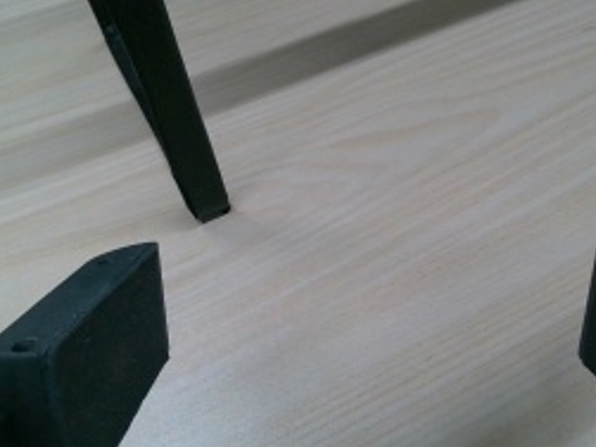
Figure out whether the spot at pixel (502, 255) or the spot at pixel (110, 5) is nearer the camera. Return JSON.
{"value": "spot at pixel (110, 5)"}
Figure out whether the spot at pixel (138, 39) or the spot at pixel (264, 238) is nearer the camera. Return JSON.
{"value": "spot at pixel (138, 39)"}
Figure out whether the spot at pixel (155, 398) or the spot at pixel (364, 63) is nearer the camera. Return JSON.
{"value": "spot at pixel (155, 398)"}
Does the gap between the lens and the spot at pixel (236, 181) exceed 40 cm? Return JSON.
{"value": false}
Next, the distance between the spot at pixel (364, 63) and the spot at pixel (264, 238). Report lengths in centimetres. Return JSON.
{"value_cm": 16.0}
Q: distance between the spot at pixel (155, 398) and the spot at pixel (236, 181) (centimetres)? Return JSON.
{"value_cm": 11.7}
